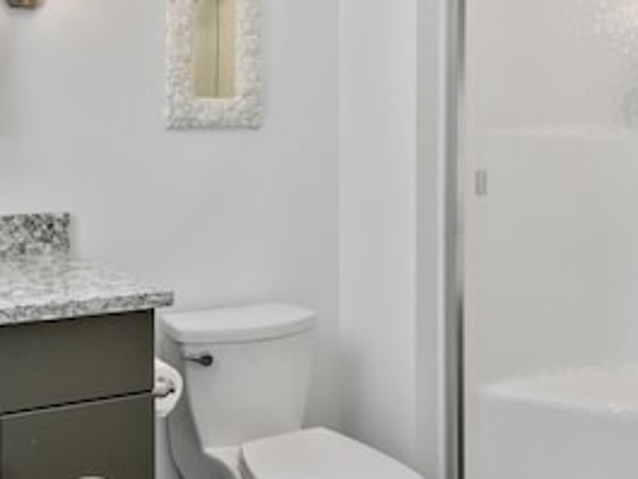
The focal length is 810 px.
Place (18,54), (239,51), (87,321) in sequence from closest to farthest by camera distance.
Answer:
(87,321), (18,54), (239,51)

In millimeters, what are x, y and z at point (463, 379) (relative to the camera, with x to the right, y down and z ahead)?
(366, 363, 2386)

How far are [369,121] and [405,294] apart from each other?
1.64 ft

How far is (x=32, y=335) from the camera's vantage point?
55.4 inches

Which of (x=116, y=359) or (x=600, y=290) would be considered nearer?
(x=116, y=359)

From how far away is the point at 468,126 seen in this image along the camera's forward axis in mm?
2310

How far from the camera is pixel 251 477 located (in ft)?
6.24

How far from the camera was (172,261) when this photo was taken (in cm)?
218

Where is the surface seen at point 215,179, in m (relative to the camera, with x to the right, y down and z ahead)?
(-0.29, -0.17, 2.25)

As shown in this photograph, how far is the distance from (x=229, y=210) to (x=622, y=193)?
96 cm

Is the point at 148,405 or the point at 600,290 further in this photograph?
the point at 600,290

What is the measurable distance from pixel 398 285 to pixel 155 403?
945 mm

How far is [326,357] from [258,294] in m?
0.32

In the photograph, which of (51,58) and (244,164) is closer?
(51,58)

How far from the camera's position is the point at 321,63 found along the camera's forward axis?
244cm

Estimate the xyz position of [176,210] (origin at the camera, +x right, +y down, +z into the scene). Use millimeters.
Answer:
(-385, -76, 2183)

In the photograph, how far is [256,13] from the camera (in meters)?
2.25

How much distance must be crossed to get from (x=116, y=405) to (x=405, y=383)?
1.05 m

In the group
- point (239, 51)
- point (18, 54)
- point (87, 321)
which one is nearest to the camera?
point (87, 321)

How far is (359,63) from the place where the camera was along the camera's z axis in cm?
243

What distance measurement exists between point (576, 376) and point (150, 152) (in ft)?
3.91

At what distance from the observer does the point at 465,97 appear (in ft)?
7.56

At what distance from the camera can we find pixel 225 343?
2031 millimetres
